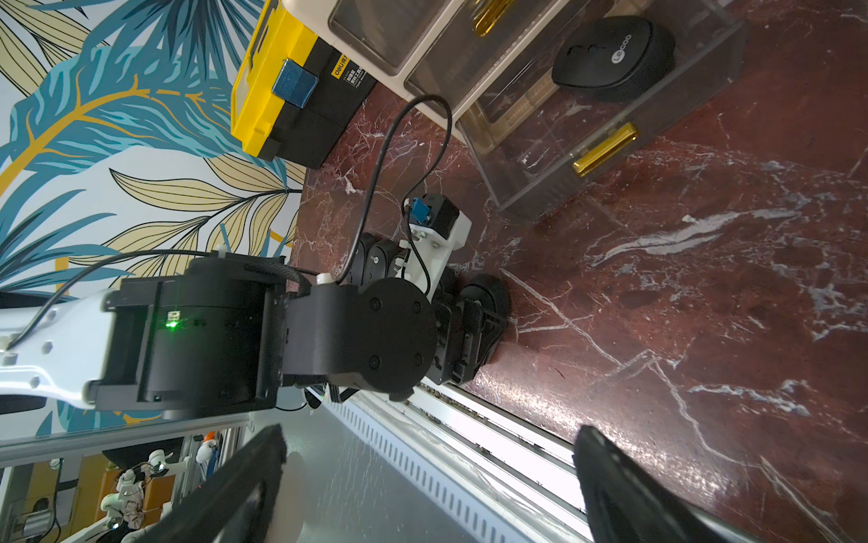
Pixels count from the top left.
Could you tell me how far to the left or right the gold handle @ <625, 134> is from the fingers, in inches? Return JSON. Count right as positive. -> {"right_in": 5.9}
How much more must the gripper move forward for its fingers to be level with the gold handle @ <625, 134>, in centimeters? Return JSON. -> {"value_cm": 18.8}
